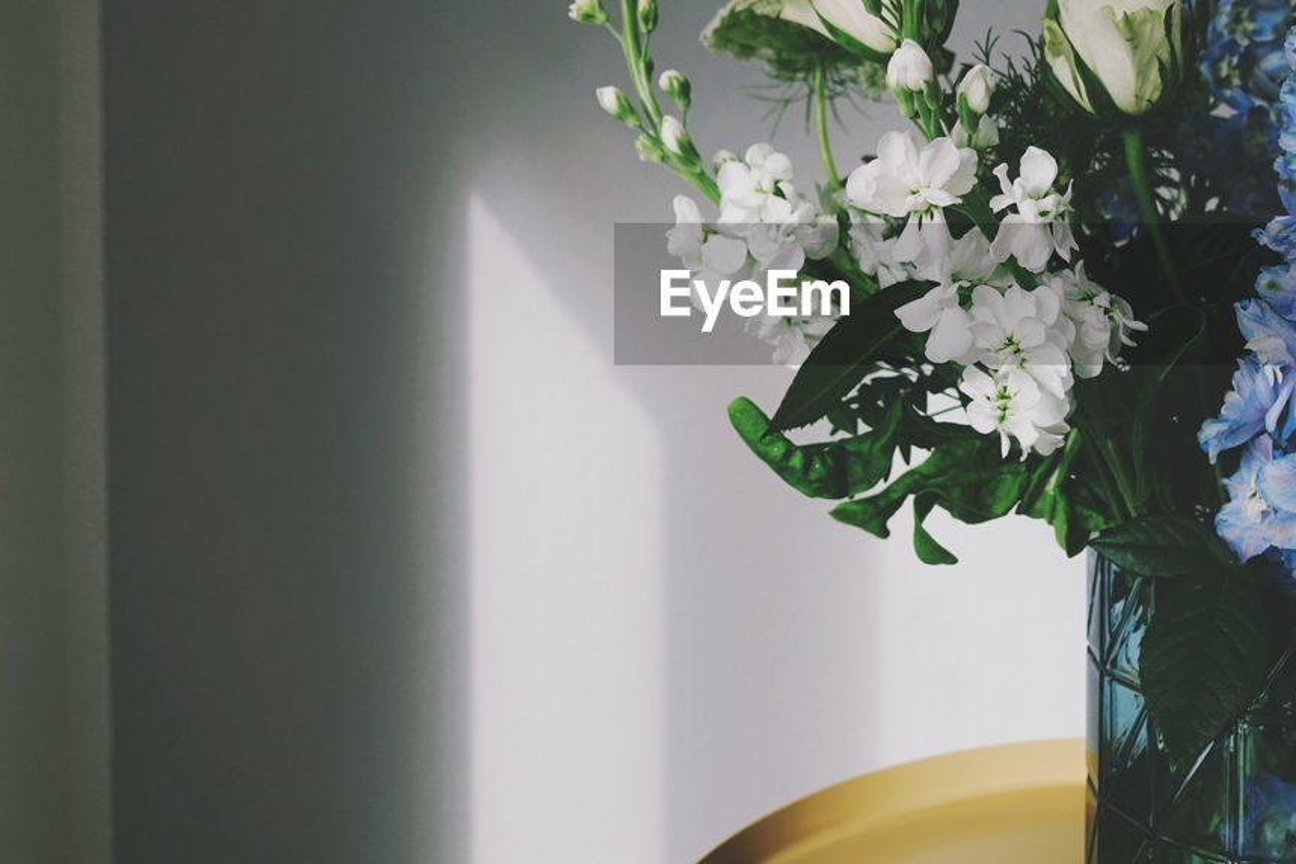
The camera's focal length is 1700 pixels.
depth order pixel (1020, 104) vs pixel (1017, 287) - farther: pixel (1020, 104)
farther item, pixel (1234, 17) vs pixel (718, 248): pixel (1234, 17)
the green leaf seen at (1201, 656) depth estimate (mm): 524
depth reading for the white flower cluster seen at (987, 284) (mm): 513
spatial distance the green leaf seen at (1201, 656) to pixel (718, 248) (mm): 196
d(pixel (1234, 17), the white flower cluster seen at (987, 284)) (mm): 195
